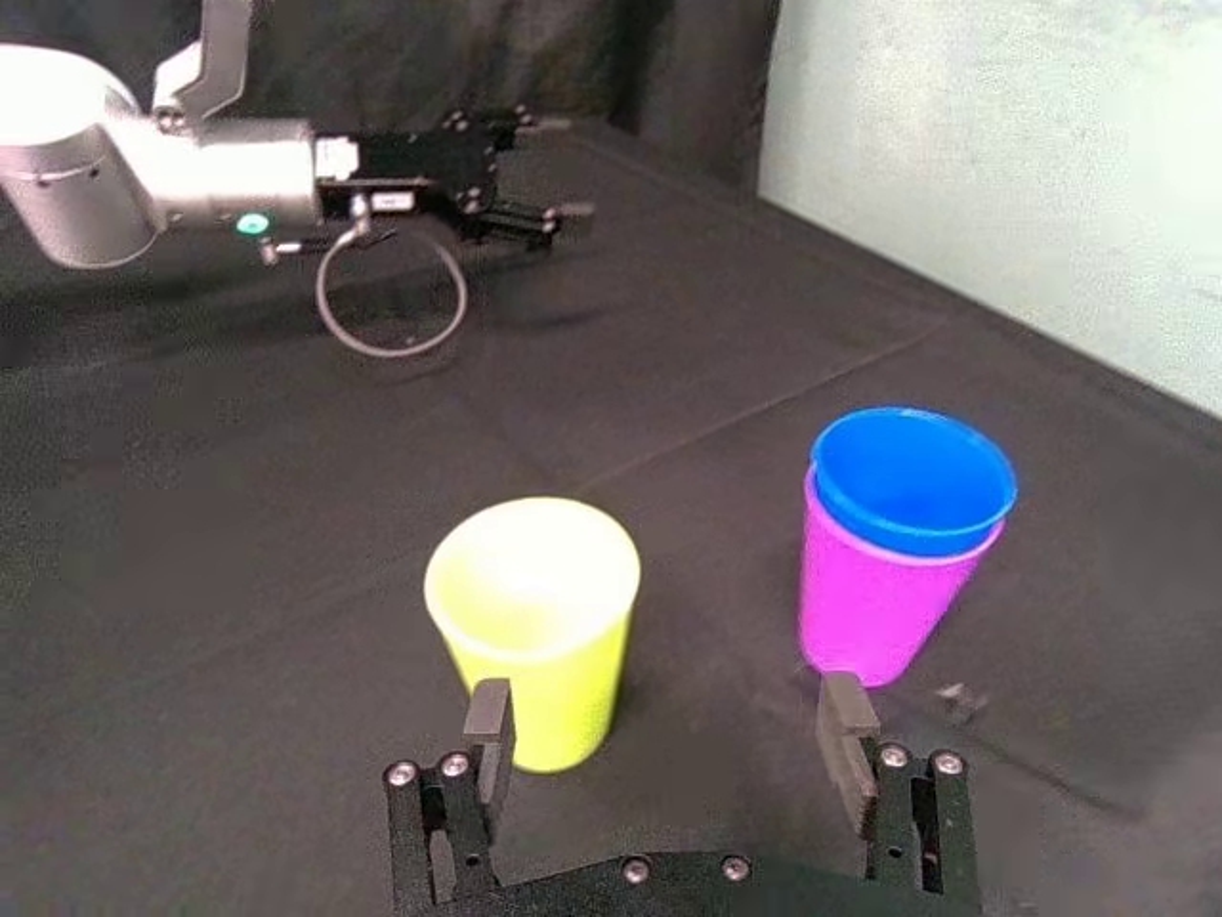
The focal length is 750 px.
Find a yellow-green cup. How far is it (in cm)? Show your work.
Location: (531, 583)
Opposite edges: (495, 506), (607, 730)
Size in the image = √((607 - 495)² + (730 - 506)²) = 250 px
Real size ≈ 8.7 cm
Depth = focal length · real size / size in the image = 750 · 8.7 / 250 = 26.1 cm
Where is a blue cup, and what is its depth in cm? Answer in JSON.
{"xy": [909, 478], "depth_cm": 28.1}
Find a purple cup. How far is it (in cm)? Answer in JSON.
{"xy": [875, 602], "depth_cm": 24.8}
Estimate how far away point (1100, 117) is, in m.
0.656
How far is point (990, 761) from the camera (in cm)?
26.6
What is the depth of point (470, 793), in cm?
15.0
